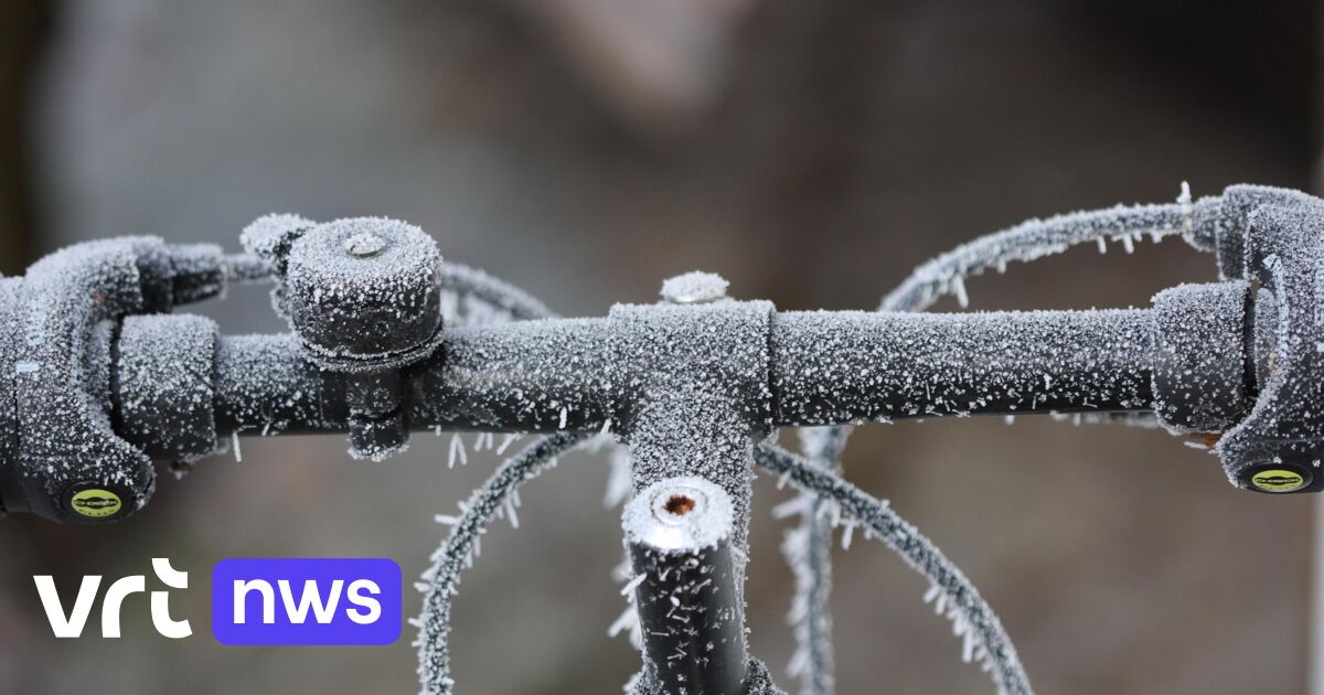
I'd like the distance from the camera to the black metal tube at (797, 370). (in millimetres) Number only. 441
How far is the spot at (618, 332) located from the black metal tube at (797, 370) in millimetres? Number only. 44
Could you estimate how far the spot at (124, 301) is from the camera in millimetres? Number only. 470
Which is farther out, the spot at (812, 597) or the spot at (381, 370)? spot at (812, 597)
Estimate depth: the spot at (618, 332). (in millimetres) Number only. 447
